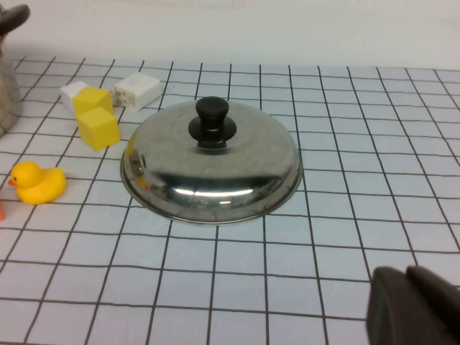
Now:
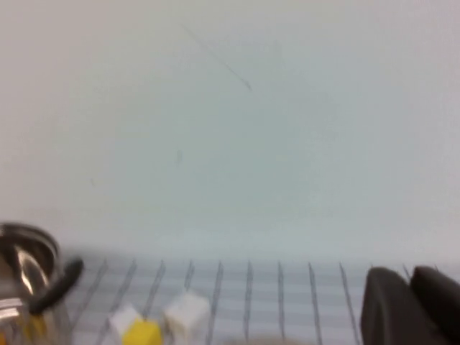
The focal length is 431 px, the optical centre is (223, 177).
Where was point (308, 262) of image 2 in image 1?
[258, 59]
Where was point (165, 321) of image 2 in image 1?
[116, 94]
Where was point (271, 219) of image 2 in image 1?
[223, 9]
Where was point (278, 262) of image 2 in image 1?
[229, 59]
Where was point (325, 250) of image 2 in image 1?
[275, 45]
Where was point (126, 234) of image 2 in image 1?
[74, 25]
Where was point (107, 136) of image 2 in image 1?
out of view
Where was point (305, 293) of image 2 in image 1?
[252, 81]
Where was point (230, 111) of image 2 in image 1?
out of view
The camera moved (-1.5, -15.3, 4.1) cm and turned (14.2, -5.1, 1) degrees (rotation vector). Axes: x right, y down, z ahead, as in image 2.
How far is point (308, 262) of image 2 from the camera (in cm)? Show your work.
Match in image 1: (258, 59)
Lens distortion: small
Corrected for the turn = (258, 59) rotated by (-14.2, 5.1, -1) degrees = (294, 167)
Parallax in y = 167 - 262 = -95 px
Pixels from centre = 167 - 177 = -10 px
Depth = (focal length * move down - pixels from centre * move ahead) / parallax = (431 * (-15.3) - (-10) * 4.1) / (-95) = (-6594.3 - (-41)) / (-95) = -6553.3 / (-95) = 69.0 cm
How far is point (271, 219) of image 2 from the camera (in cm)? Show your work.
Match in image 1: (223, 9)
Lens distortion: small
Corrected for the turn = (223, 9) rotated by (-14.2, 5.1, -1) degrees = (259, 123)
Parallax in y = 123 - 219 = -96 px
Pixels from centre = 123 - 177 = -54 px
Depth = (focal length * move down - pixels from centre * move ahead) / parallax = (431 * (-15.3) - (-54) * 4.1) / (-96) = (-6594.3 - (-221.4)) / (-96) = -6372.9 / (-96) = 66.4 cm
